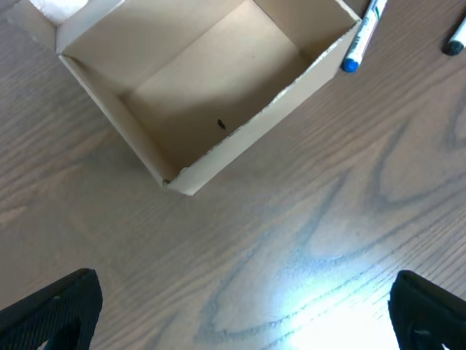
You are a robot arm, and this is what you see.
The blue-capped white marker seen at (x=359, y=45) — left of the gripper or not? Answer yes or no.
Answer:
no
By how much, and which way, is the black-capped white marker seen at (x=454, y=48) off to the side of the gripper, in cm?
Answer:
21.6 cm right, roughly.
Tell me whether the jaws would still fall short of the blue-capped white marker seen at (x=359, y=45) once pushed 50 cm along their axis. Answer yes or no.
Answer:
no
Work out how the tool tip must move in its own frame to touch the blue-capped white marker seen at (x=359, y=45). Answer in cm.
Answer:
Shift 11.9 cm right, 5.1 cm up and 27.2 cm forward.
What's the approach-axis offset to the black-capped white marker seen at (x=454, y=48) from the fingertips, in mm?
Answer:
271 mm.
